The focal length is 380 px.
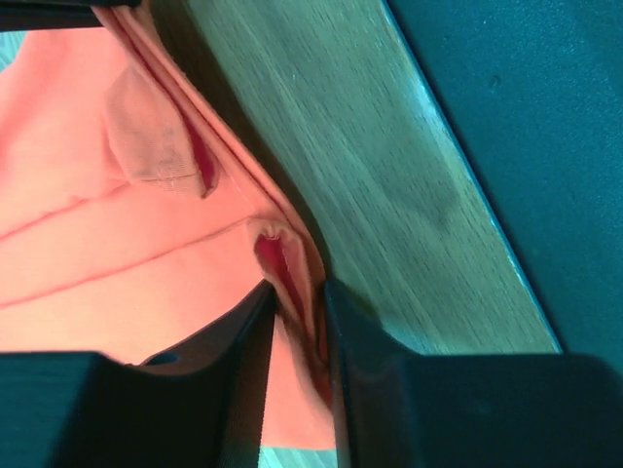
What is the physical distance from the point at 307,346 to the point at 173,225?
0.087 meters

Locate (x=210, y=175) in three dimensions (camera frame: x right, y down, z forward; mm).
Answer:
(-36, -22, 132)

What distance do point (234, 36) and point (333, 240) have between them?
0.089 meters

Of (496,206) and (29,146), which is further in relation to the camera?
(29,146)

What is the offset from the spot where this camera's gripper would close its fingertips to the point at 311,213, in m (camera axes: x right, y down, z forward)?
(0.005, -0.027, 0.000)

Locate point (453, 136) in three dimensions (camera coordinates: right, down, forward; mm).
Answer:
(44, -33, 121)

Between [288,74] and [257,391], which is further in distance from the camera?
[288,74]

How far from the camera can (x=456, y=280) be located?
5.11 inches

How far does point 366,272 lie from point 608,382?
0.369 feet

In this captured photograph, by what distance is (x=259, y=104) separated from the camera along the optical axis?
149 millimetres

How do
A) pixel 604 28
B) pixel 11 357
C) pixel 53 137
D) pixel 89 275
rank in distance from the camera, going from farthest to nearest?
pixel 89 275
pixel 53 137
pixel 604 28
pixel 11 357

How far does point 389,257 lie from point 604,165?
0.226ft

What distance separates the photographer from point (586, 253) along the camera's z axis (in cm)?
11.1

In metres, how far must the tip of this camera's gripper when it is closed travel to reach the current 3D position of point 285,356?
0.037

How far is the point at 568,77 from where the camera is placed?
0.103 meters

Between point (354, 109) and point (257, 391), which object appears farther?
point (354, 109)

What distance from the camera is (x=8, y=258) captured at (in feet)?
0.839

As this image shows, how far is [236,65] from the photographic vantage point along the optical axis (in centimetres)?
15.0

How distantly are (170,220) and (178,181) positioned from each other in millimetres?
56

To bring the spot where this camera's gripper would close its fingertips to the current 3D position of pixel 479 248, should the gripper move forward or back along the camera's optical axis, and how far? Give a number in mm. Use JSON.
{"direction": "back", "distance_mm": 25}

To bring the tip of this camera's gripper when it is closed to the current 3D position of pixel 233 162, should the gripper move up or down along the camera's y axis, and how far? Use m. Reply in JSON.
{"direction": "up", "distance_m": 0.042}

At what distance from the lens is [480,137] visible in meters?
0.117

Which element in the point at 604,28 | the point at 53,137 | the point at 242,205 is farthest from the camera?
the point at 53,137

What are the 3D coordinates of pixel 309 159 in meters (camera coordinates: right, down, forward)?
(-0.002, -0.030, 0.145)

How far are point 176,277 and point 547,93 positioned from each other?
0.168 metres

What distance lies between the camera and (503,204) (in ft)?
0.387

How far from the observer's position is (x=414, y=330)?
0.141 metres
